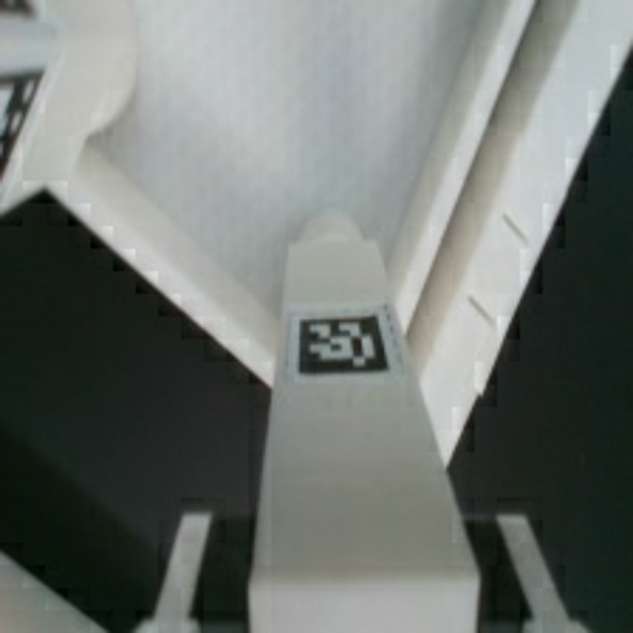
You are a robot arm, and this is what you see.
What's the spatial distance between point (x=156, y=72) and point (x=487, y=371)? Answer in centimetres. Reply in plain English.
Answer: Measured point to point, point (x=156, y=72) and point (x=487, y=371) are 14.2 cm apart.
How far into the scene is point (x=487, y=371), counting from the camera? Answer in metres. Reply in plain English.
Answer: From the lens, point (x=487, y=371) is about 0.169 m away.
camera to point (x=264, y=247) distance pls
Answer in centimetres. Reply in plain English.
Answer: The estimated depth of point (x=264, y=247) from the camera is 18.6 cm.
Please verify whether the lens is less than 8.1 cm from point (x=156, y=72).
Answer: No
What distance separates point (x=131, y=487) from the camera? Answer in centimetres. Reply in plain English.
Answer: Point (x=131, y=487) sits 20.4 cm from the camera.
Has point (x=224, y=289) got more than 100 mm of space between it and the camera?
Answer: Yes
